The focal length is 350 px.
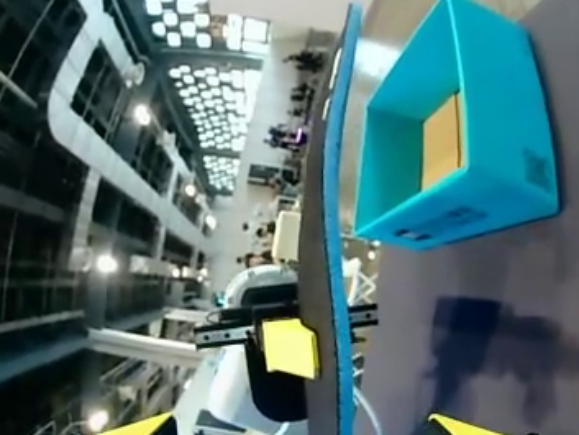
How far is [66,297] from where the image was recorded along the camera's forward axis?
201.45 inches

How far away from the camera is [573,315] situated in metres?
0.25

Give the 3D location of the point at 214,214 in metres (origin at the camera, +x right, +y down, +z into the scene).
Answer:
(-1.728, -0.111, 7.867)

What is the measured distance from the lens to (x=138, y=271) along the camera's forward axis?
711.2 cm

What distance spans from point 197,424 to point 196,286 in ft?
12.16

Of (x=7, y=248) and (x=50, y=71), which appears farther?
(x=50, y=71)

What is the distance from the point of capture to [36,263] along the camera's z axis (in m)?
4.44

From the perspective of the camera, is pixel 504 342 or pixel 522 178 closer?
pixel 522 178

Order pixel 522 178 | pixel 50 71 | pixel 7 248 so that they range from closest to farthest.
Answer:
pixel 522 178, pixel 7 248, pixel 50 71

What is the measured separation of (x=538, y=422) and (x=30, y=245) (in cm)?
589.2

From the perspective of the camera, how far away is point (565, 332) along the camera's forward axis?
0.26m

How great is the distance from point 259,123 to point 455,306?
6981 mm

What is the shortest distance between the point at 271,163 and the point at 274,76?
73.76 inches

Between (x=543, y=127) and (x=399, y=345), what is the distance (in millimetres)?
503

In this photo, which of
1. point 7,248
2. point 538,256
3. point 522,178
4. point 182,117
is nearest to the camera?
point 522,178

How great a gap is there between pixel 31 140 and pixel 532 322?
18.947 feet

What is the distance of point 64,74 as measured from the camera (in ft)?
14.04

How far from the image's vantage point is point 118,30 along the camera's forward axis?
17.547ft

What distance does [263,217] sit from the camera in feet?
24.52

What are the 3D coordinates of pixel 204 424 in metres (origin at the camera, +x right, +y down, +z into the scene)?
(-1.256, 2.846, 4.132)

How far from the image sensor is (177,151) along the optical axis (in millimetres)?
7787

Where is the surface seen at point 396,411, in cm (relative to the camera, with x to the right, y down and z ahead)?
(21.4, 37.6, 58.2)

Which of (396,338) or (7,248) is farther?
(7,248)
